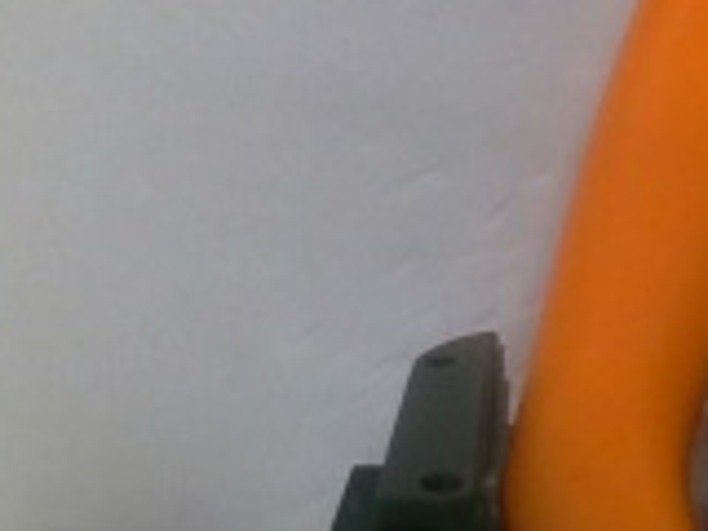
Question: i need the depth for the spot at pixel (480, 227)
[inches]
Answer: Estimated at 5.0 in.

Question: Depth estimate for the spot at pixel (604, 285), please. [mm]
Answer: About 89 mm from the camera.

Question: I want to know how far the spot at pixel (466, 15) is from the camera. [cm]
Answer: It's roughly 14.6 cm from the lens.

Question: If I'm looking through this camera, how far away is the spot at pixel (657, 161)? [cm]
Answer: That's 9.1 cm.

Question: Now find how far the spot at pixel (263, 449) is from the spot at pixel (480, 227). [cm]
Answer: Best guess: 4.0 cm.

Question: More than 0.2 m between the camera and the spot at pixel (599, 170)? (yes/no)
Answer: no

